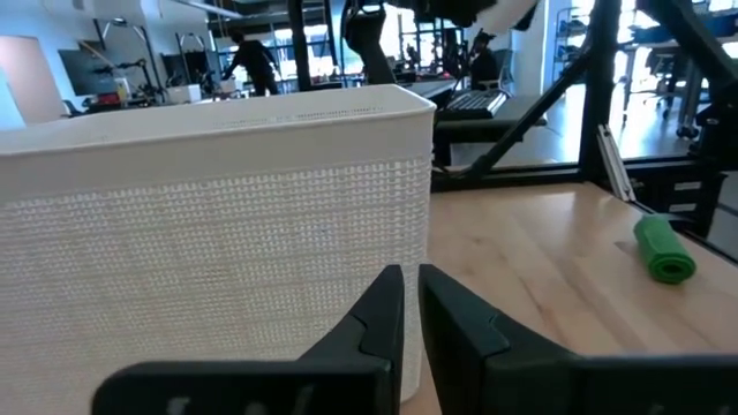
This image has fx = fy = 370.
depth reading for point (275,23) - 479 cm
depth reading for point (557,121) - 75 cm
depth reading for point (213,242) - 21 cm
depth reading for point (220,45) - 482 cm
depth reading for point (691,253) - 44 cm
